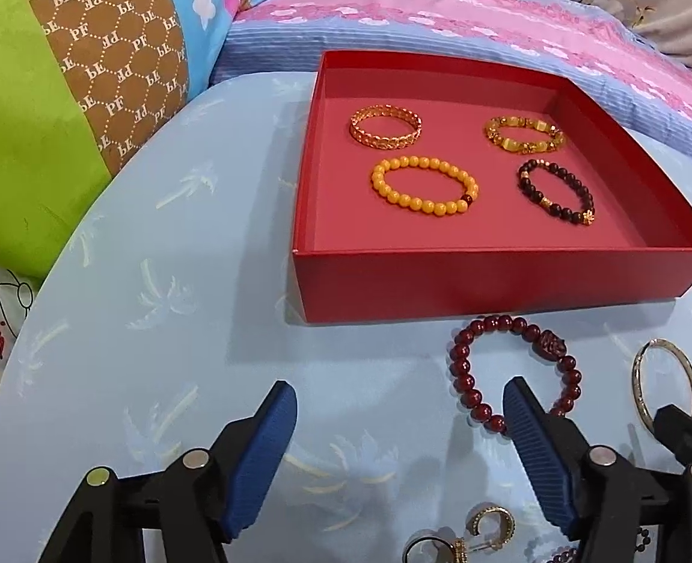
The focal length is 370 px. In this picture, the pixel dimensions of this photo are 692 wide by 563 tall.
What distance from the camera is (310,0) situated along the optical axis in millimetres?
470

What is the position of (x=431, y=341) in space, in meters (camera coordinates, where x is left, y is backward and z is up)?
(-0.039, -0.166, -0.028)

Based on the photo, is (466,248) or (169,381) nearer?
(466,248)

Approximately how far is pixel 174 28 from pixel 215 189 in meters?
0.205

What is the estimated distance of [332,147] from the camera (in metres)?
0.257

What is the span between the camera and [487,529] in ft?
0.373

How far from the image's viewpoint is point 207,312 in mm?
176

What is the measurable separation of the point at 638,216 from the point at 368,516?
0.265 m

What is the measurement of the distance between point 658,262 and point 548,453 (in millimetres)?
140

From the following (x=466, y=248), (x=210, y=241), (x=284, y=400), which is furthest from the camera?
(x=210, y=241)

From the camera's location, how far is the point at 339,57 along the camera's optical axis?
27.9 centimetres

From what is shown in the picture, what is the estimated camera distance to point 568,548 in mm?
103

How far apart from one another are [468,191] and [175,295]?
184mm

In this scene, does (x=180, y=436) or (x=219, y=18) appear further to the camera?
(x=219, y=18)

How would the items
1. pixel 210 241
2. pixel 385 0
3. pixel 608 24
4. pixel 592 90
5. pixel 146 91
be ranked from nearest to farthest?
1. pixel 210 241
2. pixel 146 91
3. pixel 592 90
4. pixel 385 0
5. pixel 608 24

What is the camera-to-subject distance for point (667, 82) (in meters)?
0.446

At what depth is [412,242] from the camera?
201 mm

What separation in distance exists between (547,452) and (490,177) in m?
0.212

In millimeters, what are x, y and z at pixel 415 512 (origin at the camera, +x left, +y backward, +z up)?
(-24, -121, -89)

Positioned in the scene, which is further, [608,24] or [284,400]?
[608,24]

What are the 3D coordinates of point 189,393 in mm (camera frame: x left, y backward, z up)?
(72, -151, -49)

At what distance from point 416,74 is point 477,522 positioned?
0.332 meters

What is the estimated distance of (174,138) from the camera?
11.01 inches
